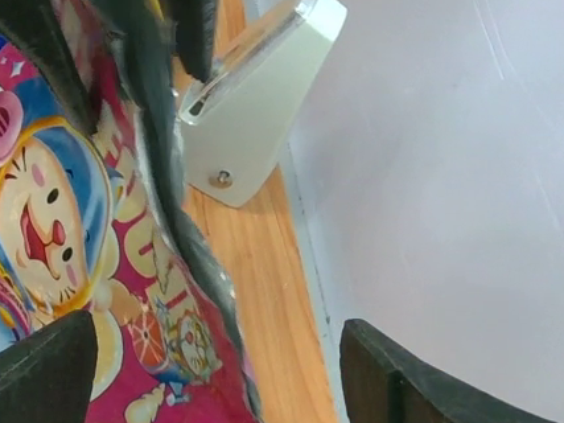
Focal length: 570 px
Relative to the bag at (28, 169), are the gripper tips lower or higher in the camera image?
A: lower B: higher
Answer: A
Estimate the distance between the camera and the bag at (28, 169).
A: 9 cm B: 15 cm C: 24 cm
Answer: C
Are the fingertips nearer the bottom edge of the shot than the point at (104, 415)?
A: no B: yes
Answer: A
